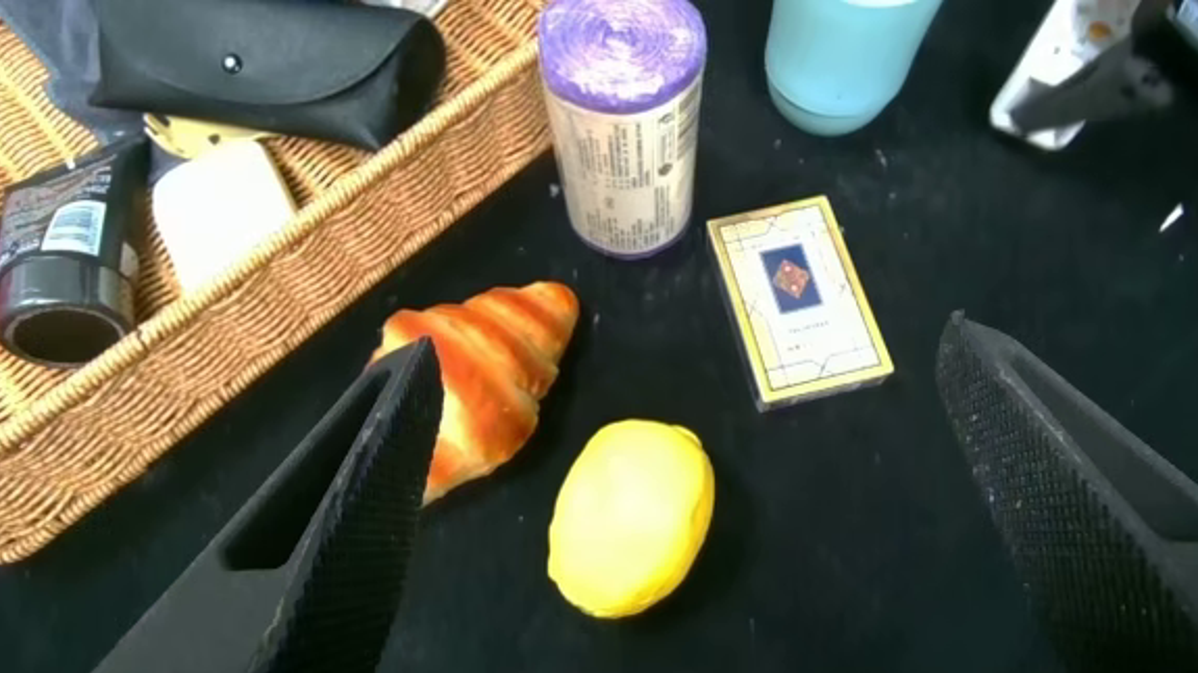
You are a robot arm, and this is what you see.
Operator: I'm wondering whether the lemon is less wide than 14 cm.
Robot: yes
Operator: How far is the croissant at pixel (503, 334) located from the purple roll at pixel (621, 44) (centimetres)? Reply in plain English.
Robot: Close to 12.6 cm.
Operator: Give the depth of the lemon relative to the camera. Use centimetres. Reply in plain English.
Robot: I'd say 24.7 cm.
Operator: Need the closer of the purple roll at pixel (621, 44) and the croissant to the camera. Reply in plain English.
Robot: The purple roll is nearer the lens.
